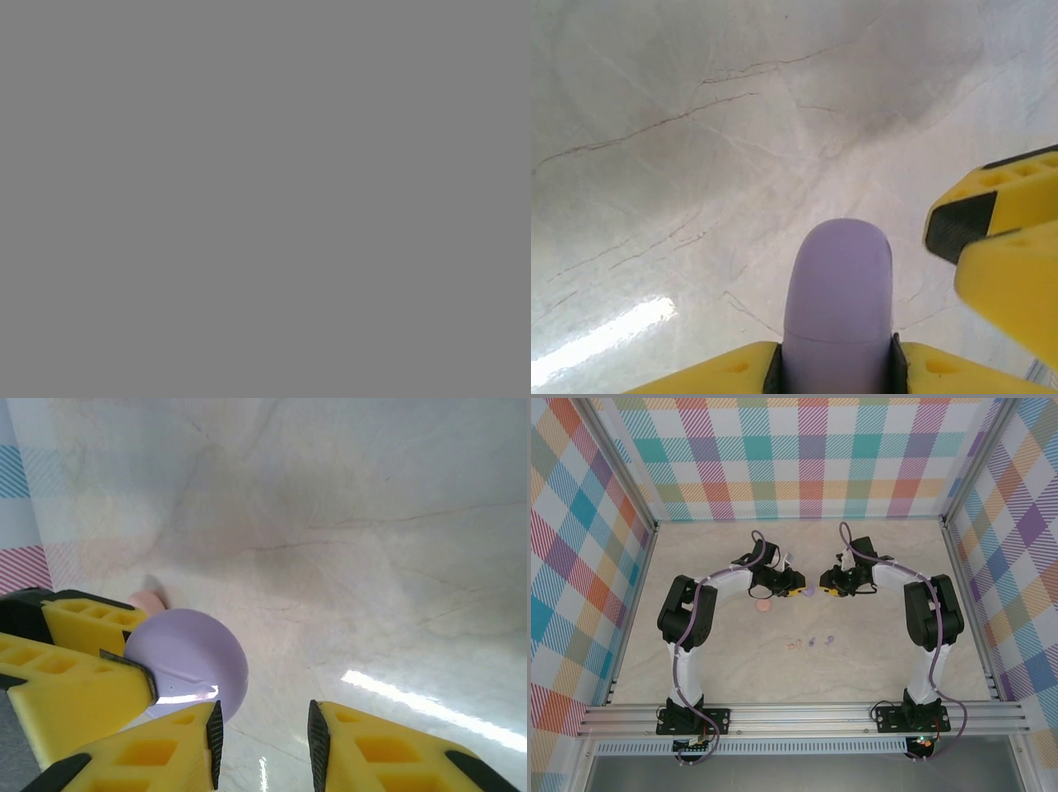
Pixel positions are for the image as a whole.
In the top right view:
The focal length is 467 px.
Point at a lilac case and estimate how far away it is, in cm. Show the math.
Pixel: (838, 297)
Edge pixels: (784, 336), (889, 344)
Size in the image = √((889 − 784)² + (344 − 336)²) = 105 px
Physical size ≈ 1.9 cm
Distance from the camera = focal length × physical size / size in the image = 467 × 1.9 / 105 = 8.5 cm
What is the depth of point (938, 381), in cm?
7.2
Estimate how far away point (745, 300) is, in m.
0.162
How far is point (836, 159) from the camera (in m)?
0.186
